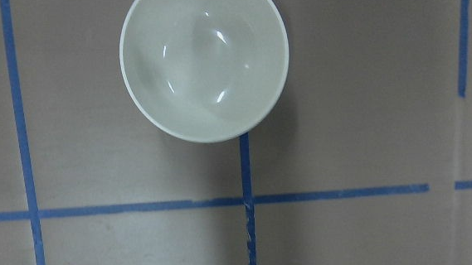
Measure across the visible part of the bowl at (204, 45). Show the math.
Actual size: about 15.0 cm
Opposite edges: (119, 55), (288, 55)
Size in pixels = 288 - 119 = 169 px
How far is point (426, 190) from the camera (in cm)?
43.6
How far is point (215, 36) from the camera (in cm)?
40.6
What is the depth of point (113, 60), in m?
0.41
